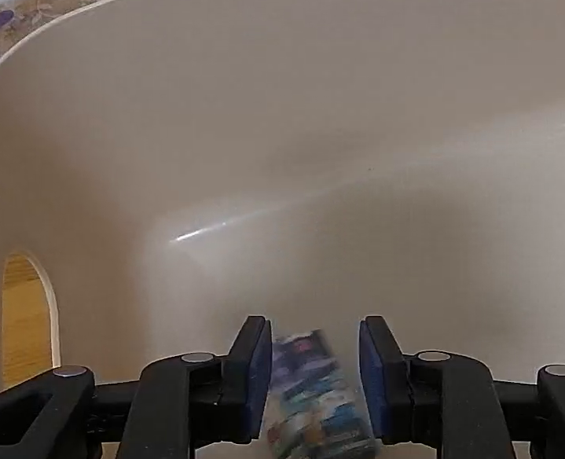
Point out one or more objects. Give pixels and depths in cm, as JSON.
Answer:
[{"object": "small printed box", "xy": [318, 411], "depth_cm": 18.4}, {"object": "beige tub", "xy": [240, 6], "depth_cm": 18.9}]

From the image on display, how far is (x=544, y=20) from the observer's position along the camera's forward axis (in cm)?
21.7

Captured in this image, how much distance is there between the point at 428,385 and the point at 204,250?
0.547 ft

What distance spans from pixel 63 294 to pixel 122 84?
0.076 metres

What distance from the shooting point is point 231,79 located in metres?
0.213

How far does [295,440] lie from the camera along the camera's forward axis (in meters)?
0.181

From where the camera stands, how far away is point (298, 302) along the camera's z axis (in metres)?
0.238

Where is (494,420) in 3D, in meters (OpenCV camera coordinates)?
(0.031, 0.029, 0.080)

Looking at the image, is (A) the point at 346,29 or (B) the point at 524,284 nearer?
(A) the point at 346,29

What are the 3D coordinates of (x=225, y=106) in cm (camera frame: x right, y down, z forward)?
(-2.2, -4.7, 22.2)

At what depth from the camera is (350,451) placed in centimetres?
17.7

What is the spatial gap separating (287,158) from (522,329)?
0.122 meters

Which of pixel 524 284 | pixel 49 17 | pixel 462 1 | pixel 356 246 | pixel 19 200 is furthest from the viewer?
pixel 49 17

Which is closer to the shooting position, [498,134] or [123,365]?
[123,365]

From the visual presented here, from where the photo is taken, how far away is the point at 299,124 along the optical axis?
0.780ft

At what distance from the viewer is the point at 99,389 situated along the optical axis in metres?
0.099

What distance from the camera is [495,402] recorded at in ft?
0.279

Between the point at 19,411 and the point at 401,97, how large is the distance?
196mm
